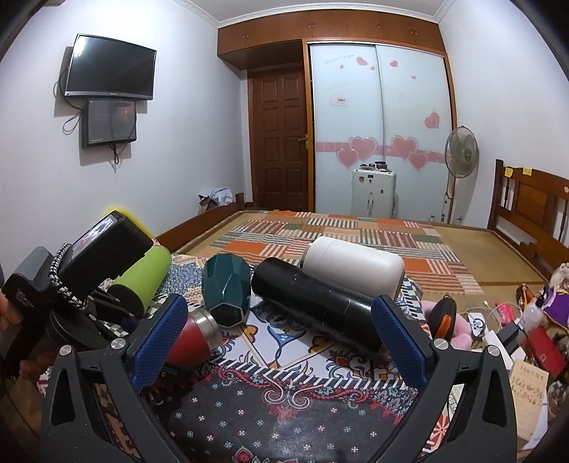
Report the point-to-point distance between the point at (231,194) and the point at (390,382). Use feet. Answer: ~7.1 ft
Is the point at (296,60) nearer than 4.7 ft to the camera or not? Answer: no
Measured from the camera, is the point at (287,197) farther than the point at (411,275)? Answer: yes
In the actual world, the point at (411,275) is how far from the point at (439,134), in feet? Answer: approx 6.0 ft
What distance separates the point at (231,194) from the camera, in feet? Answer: It's about 7.1 ft away.
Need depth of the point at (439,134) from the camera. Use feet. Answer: Somewhere near 5.2 ft.
